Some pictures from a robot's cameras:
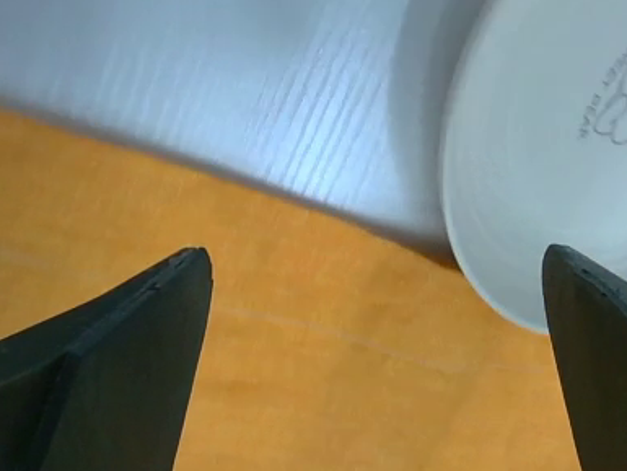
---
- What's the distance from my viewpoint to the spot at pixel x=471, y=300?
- 27.0 cm
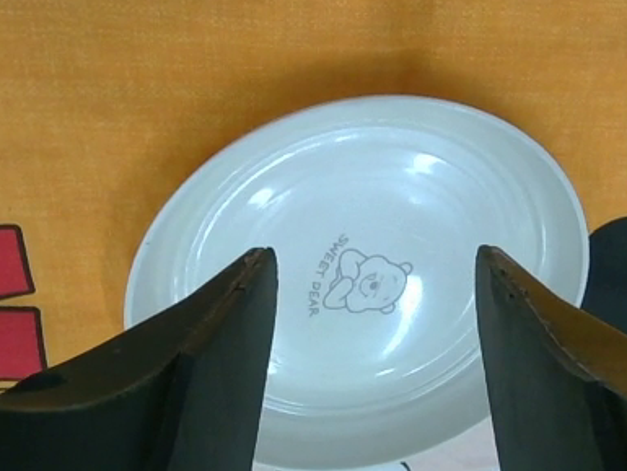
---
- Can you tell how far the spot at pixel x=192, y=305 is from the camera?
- 10.9 cm
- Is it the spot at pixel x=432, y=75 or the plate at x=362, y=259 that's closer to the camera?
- the spot at pixel x=432, y=75
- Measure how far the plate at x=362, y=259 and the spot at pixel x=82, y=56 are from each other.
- 14.0 cm
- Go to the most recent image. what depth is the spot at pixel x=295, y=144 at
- 23.6 cm
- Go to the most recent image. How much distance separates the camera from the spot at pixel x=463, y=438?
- 36.4 cm
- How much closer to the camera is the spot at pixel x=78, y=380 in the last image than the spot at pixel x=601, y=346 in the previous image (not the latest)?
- 3.1 cm
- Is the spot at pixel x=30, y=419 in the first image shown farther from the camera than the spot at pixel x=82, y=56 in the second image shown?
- no
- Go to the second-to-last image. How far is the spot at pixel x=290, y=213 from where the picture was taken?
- 22.6 cm
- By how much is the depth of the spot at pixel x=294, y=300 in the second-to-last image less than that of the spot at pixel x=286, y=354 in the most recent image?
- 6.2 cm
